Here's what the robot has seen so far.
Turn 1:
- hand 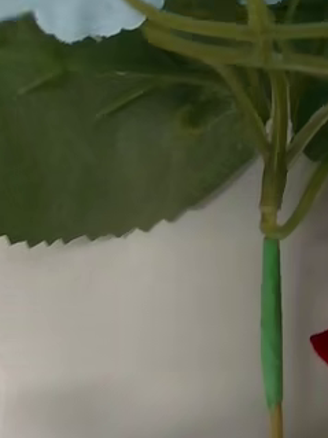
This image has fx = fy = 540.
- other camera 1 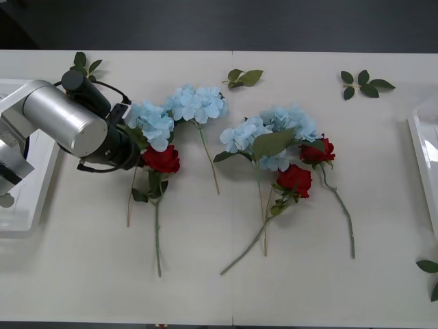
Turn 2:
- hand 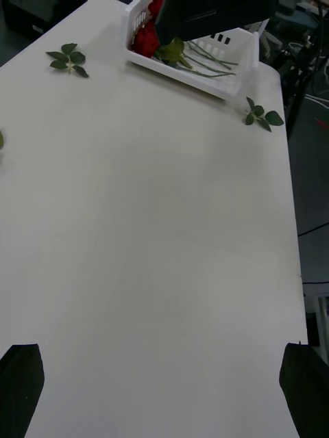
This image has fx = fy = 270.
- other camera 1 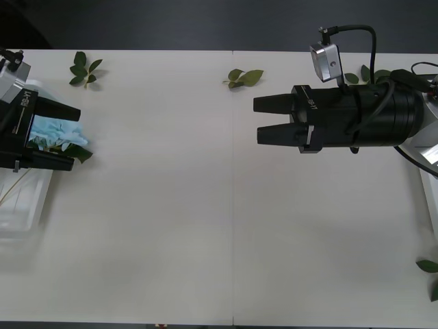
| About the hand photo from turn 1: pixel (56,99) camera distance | 0.12 m |
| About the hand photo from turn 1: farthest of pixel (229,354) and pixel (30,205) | pixel (229,354) |
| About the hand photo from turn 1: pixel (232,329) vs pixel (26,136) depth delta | 0.03 m |
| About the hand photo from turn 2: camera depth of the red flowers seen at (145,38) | 0.73 m |
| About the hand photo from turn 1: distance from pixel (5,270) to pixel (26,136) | 0.04 m |
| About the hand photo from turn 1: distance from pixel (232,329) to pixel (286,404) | 0.03 m |
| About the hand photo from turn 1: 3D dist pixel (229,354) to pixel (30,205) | 0.07 m |
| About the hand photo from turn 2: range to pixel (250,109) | 0.80 m |
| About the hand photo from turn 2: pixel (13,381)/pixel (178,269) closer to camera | pixel (13,381) |
